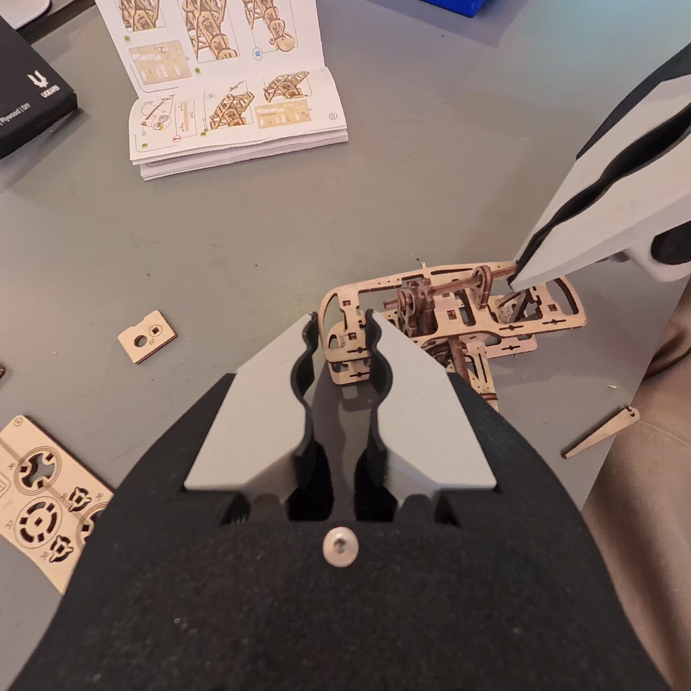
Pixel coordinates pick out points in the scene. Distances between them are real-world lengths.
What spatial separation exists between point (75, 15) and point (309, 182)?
0.322m

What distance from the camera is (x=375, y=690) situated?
0.036 meters

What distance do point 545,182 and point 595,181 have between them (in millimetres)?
123

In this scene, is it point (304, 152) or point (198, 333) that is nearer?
point (198, 333)

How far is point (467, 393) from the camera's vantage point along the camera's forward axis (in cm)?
8.8

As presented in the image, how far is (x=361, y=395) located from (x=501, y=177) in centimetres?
20.1

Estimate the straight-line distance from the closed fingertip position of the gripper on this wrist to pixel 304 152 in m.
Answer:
0.167

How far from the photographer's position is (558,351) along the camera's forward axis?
18.3cm

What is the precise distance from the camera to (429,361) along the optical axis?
0.332 ft

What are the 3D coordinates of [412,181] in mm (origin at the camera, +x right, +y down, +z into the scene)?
(52, -126, 224)

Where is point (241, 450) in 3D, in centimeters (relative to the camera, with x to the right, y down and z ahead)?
(-2.5, 2.5, 7.1)

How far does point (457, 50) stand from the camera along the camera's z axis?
267mm

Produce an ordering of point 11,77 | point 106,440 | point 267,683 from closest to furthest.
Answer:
1. point 267,683
2. point 106,440
3. point 11,77

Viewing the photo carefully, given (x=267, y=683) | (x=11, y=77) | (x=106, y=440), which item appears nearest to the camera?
(x=267, y=683)

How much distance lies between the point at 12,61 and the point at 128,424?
0.281 metres

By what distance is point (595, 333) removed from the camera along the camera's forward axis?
186 mm

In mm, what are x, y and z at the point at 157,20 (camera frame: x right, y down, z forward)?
(-147, -254, 227)

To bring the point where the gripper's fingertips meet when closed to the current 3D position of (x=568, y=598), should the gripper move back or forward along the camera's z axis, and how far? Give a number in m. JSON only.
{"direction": "back", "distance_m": 0.106}

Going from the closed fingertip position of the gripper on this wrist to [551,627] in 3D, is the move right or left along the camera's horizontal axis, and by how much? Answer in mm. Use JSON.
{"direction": "right", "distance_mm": 29}

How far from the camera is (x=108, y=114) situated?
249 millimetres

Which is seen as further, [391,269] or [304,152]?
[304,152]

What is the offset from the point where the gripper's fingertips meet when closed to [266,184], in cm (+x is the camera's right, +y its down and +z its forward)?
(-6.2, -11.1, 7.3)

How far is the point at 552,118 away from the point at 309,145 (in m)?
0.203

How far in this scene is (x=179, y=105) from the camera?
23.1 cm

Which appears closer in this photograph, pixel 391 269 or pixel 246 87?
pixel 391 269

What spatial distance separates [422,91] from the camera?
25.2 cm

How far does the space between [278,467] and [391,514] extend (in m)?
0.118
